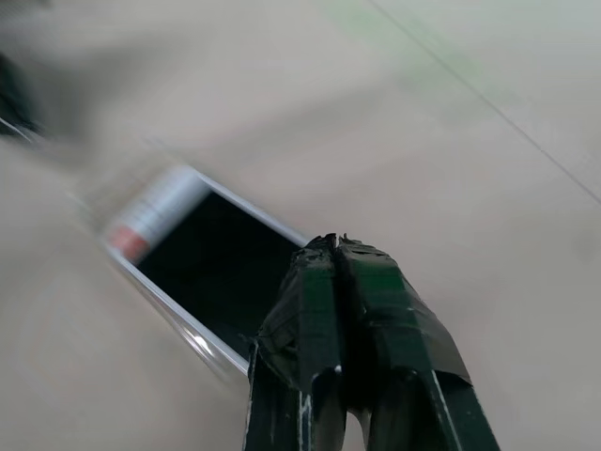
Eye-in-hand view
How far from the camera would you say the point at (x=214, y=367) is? 14.4 centimeters
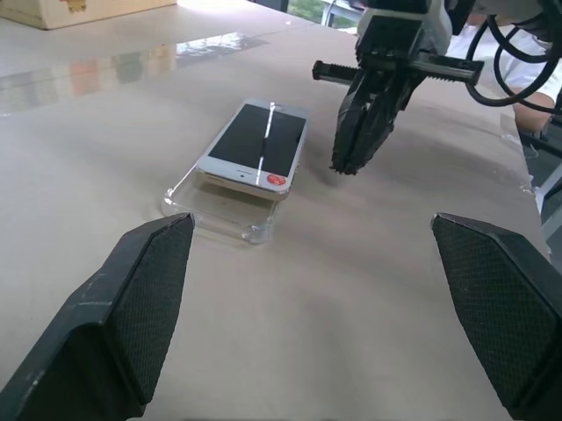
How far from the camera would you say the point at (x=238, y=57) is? 42.4 centimeters
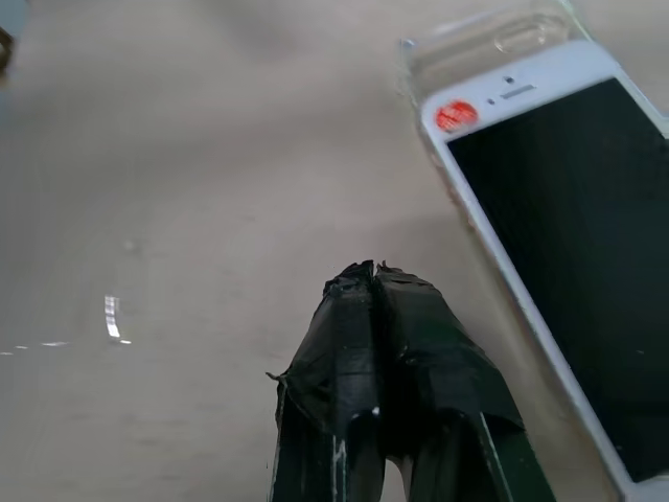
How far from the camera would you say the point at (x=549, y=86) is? 12.5 centimeters
